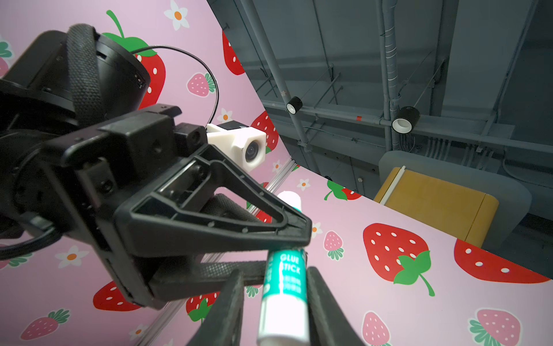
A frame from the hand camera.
You're looking through the wrist camera. How would you move to aim straight at the label @ (x=285, y=275)? 0.2 inches to the right, then 0.7 inches up
Does the smooth white cylindrical glue stick @ (x=285, y=316) lie closer than 3 inches to the tips of the claw? Yes
